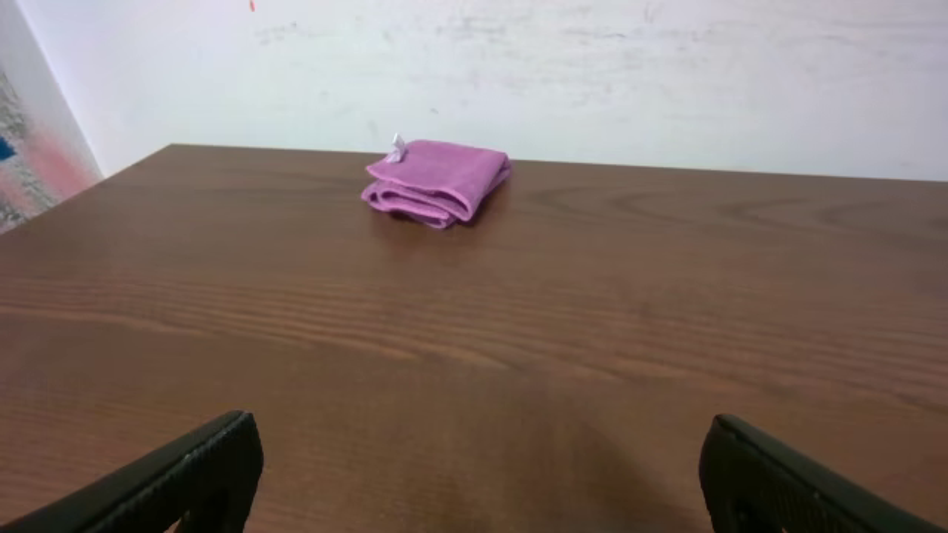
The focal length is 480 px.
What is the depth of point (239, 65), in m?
0.645
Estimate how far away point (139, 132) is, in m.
0.736
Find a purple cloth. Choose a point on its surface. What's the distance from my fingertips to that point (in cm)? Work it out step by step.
Where the fingertips would meet: pixel (473, 437), depth: about 9.5 cm
Purple cloth: pixel (433, 187), depth: about 45.2 cm
Ahead = object depth - fingertip depth = 45.2 - 9.5 = 35.7 cm
Right of the fingertips: about -4.1 cm
Down from the fingertips: about -10.9 cm
Straight-line distance = sqrt(ahead^2 + right^2 + down^2) = sqrt(35.7^2 + (-4.1)^2 + (-10.9)^2) = 37.6 cm
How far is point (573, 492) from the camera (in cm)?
25.1
